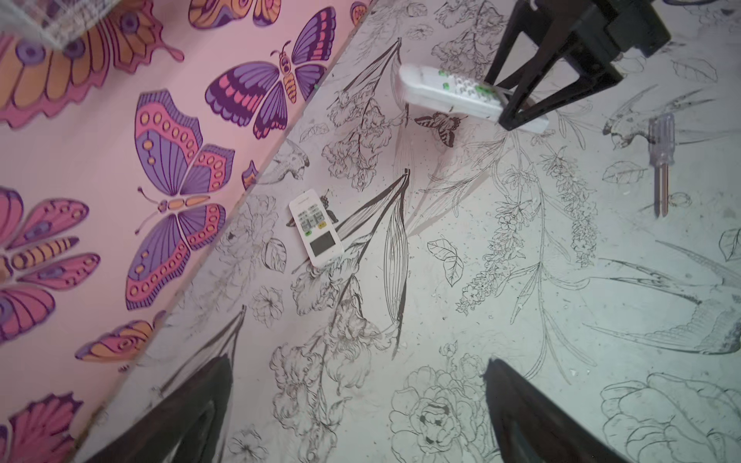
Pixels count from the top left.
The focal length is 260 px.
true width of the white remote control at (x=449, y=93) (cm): 4
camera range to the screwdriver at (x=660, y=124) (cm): 35
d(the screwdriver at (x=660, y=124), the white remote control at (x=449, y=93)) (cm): 35
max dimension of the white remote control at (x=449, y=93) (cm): 10
